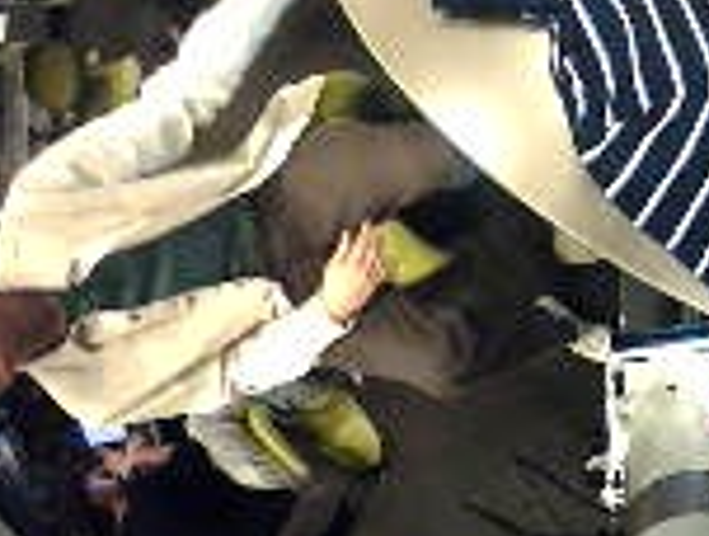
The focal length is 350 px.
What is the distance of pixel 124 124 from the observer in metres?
0.454

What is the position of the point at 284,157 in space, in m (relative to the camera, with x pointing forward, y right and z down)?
(0.625, -0.128, -0.204)

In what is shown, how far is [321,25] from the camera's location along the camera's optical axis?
3.953 ft

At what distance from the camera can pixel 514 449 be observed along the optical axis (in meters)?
1.126

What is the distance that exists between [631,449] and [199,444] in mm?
1344

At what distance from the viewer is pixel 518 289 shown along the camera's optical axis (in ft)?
3.408

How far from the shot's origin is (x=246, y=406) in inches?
47.85

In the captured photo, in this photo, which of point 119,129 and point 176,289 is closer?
point 119,129

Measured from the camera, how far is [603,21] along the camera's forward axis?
0.177 metres

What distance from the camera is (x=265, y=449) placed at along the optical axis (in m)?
1.137

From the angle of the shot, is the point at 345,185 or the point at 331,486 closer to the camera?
the point at 345,185

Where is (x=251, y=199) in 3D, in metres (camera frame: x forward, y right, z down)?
(0.665, -0.201, -0.135)

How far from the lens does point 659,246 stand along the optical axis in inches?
8.14

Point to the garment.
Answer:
[692, 58]

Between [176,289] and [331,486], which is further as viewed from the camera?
[331,486]

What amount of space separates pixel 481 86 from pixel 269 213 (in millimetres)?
480

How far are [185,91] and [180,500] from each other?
1.175 meters

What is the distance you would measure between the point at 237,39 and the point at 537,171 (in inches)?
17.94
